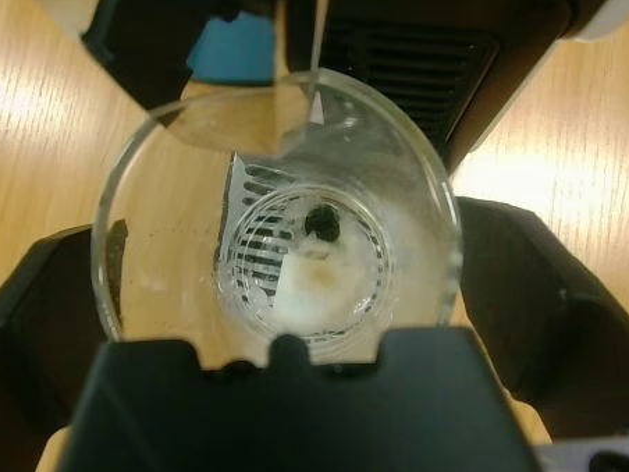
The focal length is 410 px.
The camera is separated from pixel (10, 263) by 0.20 m.
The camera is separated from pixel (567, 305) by 0.08 m.
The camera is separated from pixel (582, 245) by 0.18 m.
